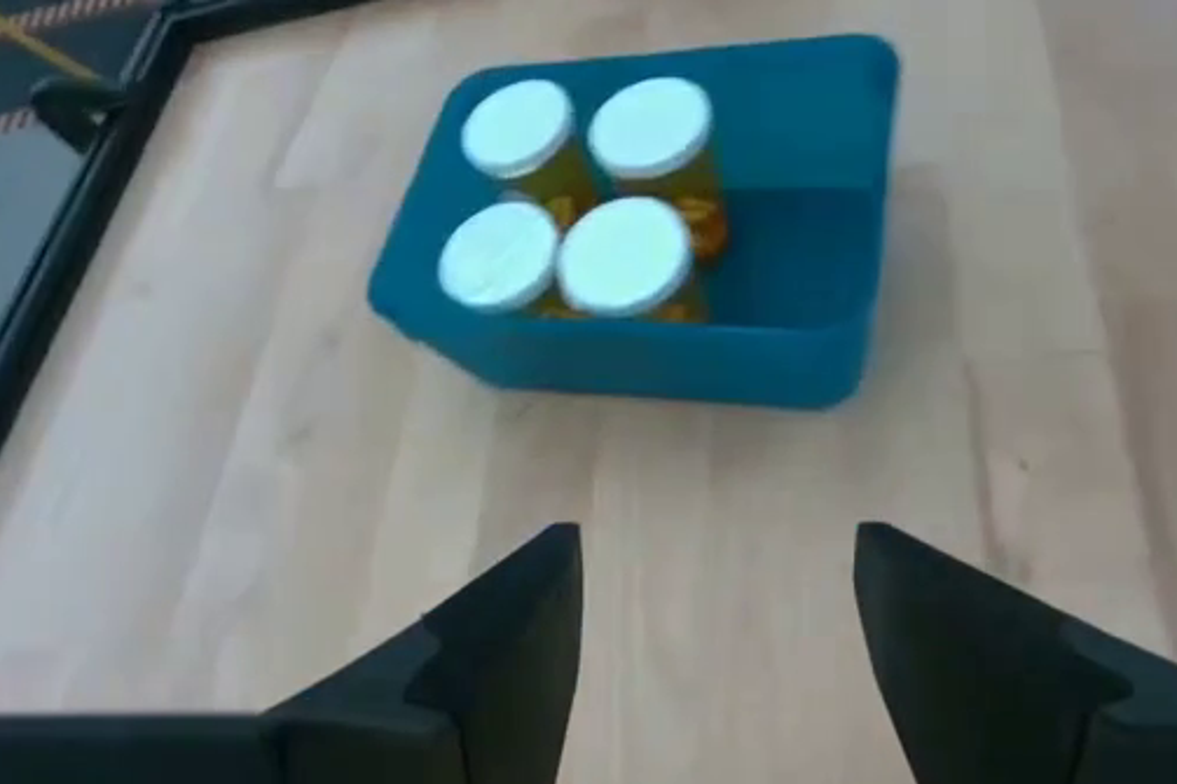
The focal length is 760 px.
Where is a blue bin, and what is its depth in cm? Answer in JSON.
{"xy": [801, 92], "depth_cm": 28.5}
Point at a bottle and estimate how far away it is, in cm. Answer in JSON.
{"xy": [651, 125], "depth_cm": 27.4}
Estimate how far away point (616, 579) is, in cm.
27.6
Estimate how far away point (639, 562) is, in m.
0.276
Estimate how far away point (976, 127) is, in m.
0.316
